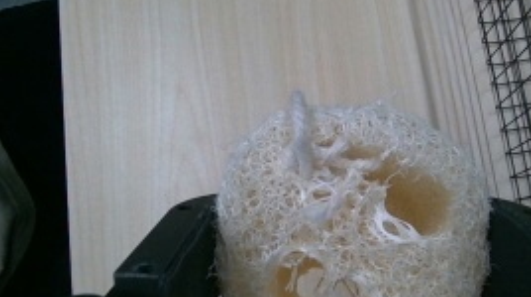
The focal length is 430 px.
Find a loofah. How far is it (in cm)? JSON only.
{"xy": [353, 208], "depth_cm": 7.5}
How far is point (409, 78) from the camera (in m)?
0.25
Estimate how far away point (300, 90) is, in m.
0.25
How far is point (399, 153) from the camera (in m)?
0.08
